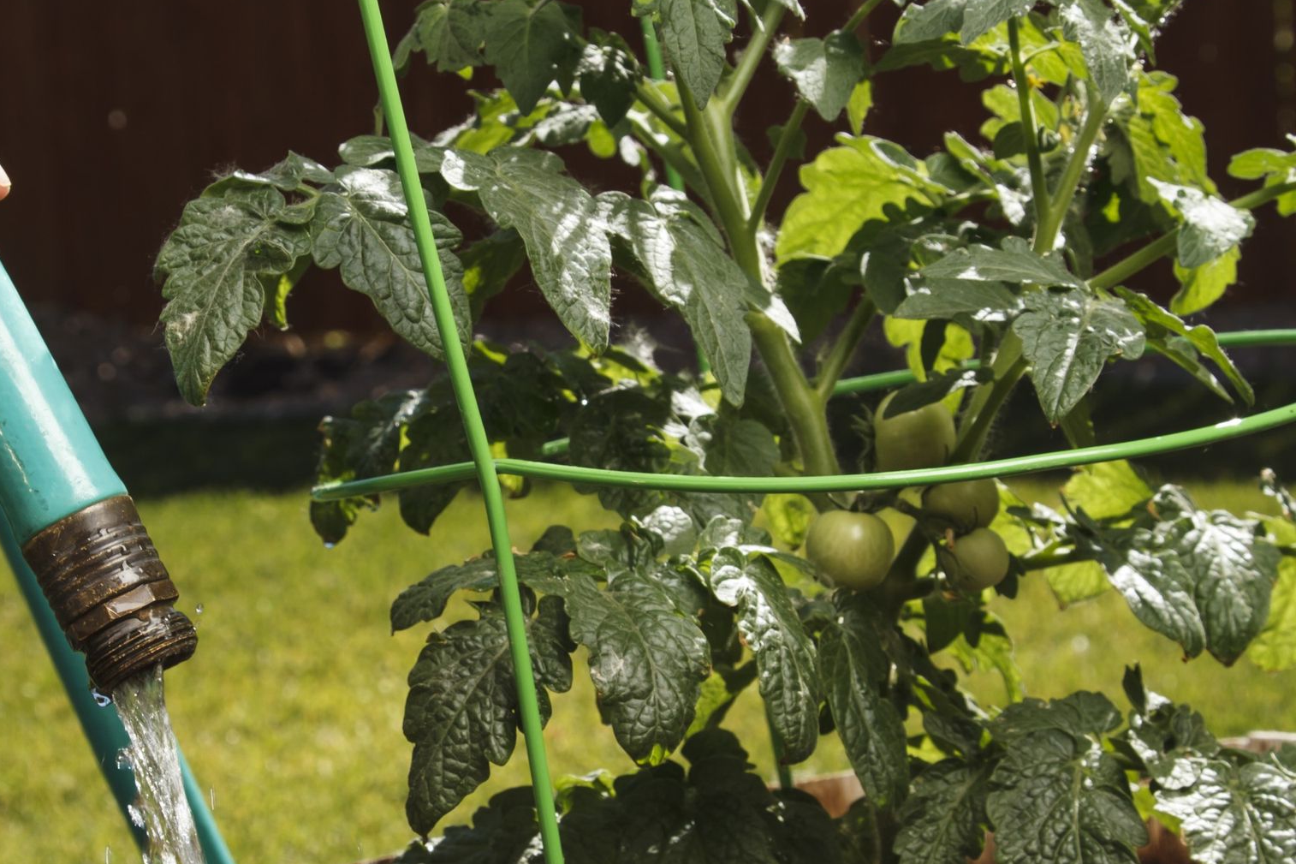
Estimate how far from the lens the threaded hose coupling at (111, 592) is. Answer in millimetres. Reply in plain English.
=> The camera sees the threaded hose coupling at (111, 592) at a depth of 635mm.
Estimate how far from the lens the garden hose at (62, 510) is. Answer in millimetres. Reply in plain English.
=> The camera sees the garden hose at (62, 510) at a depth of 639mm.
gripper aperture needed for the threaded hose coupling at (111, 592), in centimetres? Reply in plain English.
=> A gripper closing on the threaded hose coupling at (111, 592) needs an opening of about 2.9cm.
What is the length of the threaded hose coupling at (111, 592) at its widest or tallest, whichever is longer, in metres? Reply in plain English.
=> Tip to tip, the threaded hose coupling at (111, 592) measures about 0.042m.
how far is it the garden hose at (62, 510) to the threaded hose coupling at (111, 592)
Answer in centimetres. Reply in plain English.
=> A straight line from the garden hose at (62, 510) to the threaded hose coupling at (111, 592) would be 2.4cm long.
